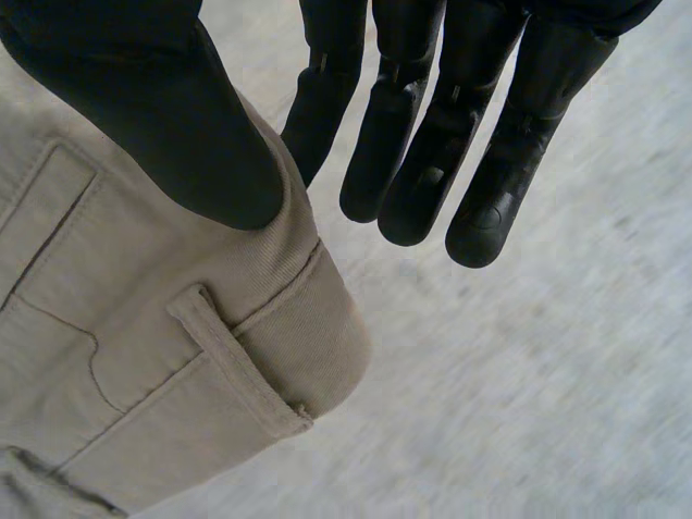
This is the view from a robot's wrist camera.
Say which is nearer to the lens: pixel x=650, y=213 or pixel x=258, y=460.
A: pixel x=650, y=213
B: pixel x=258, y=460
B
Depth estimate for pixel x=264, y=469, please.
A: 1.00 m
B: 0.52 m
C: 0.14 m
D: 0.27 m
B
For the log: distance between pixel x=629, y=379 and pixel x=501, y=304?
A: 0.04 m
B: 0.20 m
C: 0.42 m
D: 0.09 m
B
Depth to pixel x=501, y=304, please.
A: 0.19 m
B: 1.05 m
C: 0.59 m
D: 0.33 m
C
What is the direct line distance between pixel x=492, y=428 and pixel x=264, y=469?
A: 0.29 m
B: 0.20 m
A
How far into the scene is pixel x=629, y=379, counting from the camera?
A: 0.58 m
B: 0.22 m
C: 0.14 m
D: 0.36 m
A
What's the depth of pixel x=492, y=428 in this frame?
A: 0.55 m
B: 1.01 m
A
